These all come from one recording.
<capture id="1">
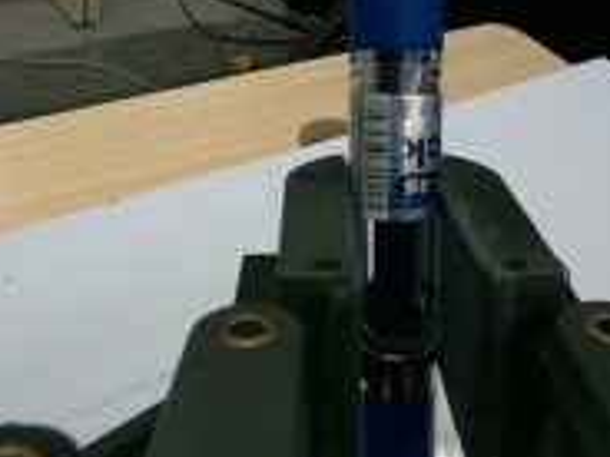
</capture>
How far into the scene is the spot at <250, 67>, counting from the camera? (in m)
1.70 m
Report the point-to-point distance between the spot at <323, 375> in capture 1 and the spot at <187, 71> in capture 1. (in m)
1.64 m
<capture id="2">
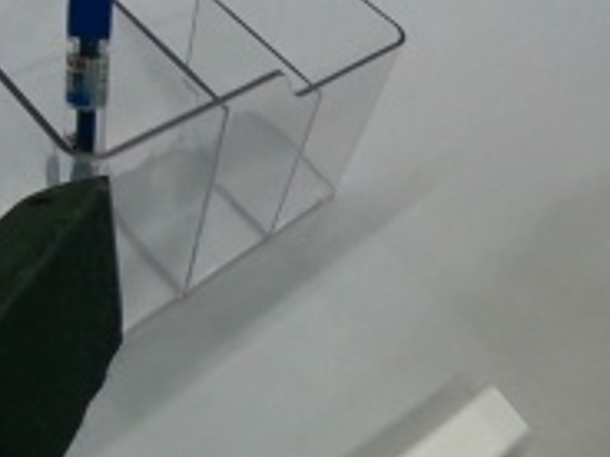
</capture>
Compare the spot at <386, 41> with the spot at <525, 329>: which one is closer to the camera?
the spot at <386, 41>
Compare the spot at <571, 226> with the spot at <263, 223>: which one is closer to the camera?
the spot at <263, 223>
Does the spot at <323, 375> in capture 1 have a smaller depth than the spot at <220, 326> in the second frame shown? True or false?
true
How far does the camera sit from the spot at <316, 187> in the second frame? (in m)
0.28 m
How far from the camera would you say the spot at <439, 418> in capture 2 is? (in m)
0.26 m
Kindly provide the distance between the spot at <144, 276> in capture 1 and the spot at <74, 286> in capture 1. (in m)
0.03 m
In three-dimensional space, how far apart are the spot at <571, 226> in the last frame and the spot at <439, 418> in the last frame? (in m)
0.12 m
